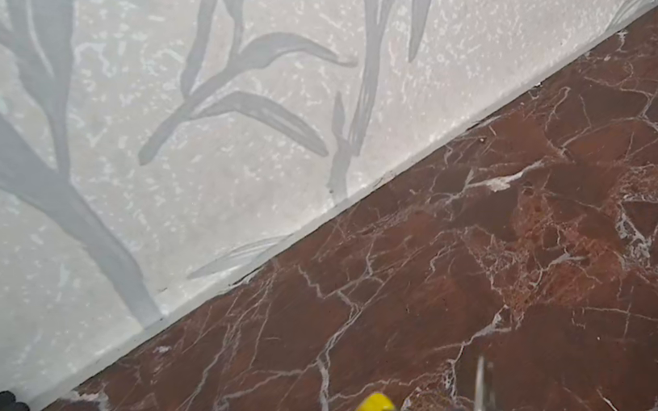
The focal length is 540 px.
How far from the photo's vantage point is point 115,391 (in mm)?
520

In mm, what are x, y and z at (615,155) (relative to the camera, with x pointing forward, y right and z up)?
(500, 289, 45)

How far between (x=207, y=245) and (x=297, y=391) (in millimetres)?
191

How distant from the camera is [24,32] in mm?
456

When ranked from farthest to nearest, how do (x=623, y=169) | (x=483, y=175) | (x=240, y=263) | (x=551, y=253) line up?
(x=240, y=263) → (x=483, y=175) → (x=623, y=169) → (x=551, y=253)

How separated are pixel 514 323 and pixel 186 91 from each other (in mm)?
336

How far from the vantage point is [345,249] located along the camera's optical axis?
0.546 meters

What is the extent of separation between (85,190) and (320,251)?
0.652 feet

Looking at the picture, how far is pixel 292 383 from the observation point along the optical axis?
0.455 meters

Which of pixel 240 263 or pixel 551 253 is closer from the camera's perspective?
pixel 551 253

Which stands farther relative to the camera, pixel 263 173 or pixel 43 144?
pixel 263 173

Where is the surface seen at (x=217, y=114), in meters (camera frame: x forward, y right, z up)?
(0.540, -0.095, 0.081)

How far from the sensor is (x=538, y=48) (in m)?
0.679

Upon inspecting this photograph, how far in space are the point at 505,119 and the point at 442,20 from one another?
0.132m

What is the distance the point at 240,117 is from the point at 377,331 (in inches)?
9.05

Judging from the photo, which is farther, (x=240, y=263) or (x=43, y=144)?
(x=240, y=263)

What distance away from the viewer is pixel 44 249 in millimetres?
526

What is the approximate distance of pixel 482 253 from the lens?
47.6 centimetres

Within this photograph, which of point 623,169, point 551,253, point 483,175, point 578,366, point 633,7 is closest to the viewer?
point 578,366

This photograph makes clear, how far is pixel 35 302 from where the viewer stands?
1.775 ft

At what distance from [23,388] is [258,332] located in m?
0.200

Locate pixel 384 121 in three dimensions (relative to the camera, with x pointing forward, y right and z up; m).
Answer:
(0.619, 0.066, 0.090)

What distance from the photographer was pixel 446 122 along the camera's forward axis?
0.653 m
